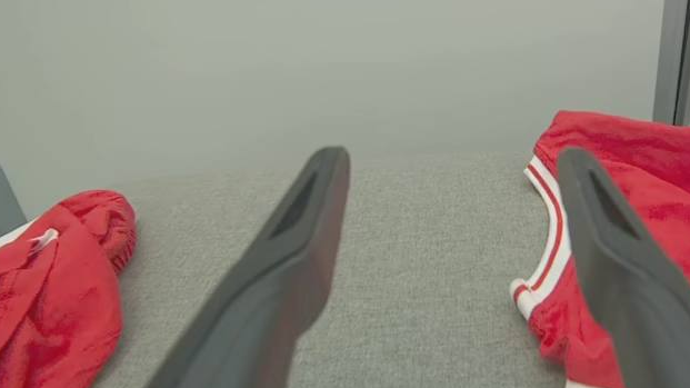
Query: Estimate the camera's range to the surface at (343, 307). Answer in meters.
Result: around 0.301 m
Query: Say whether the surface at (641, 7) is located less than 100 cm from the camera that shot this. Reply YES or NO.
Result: YES
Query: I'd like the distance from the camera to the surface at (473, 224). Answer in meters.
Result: around 0.341 m
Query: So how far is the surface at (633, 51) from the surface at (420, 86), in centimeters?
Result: around 28.0 cm
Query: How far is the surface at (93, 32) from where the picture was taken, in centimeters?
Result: around 75.9 cm
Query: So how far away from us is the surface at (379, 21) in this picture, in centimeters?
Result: around 66.9 cm
